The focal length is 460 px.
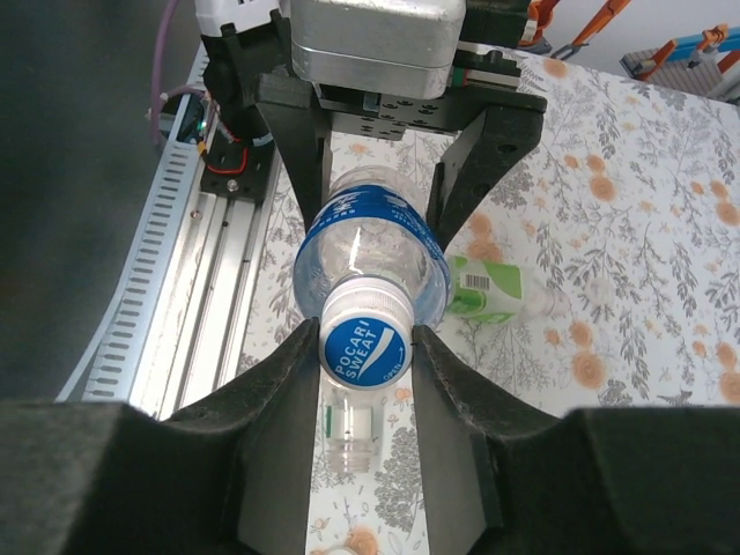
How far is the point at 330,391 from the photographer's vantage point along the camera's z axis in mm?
428

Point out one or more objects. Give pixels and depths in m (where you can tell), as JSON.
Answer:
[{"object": "green-labelled bottle", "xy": [495, 289], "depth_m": 0.461}, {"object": "clear uncapped bottle", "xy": [352, 426]}]

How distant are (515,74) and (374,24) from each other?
0.082m

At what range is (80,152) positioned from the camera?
19.33 inches

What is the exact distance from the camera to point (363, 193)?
0.614ft

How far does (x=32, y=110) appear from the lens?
49.8 centimetres

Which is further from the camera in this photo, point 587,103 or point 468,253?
point 587,103

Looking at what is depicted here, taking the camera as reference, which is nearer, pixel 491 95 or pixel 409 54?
pixel 409 54

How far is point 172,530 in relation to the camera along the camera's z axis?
0.047m

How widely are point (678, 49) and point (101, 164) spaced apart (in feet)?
2.871

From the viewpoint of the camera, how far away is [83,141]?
496 mm

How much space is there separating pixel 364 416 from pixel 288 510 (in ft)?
1.143

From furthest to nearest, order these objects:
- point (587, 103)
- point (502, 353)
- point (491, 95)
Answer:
point (587, 103) > point (502, 353) > point (491, 95)

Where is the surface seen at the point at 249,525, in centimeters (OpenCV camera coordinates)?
(-1.9, 3.8, 6.8)

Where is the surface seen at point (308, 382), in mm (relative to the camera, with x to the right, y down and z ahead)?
(-16, 27, 115)

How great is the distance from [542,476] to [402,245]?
4.90 inches

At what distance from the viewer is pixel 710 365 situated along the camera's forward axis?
548mm

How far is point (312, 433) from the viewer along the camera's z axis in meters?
0.126
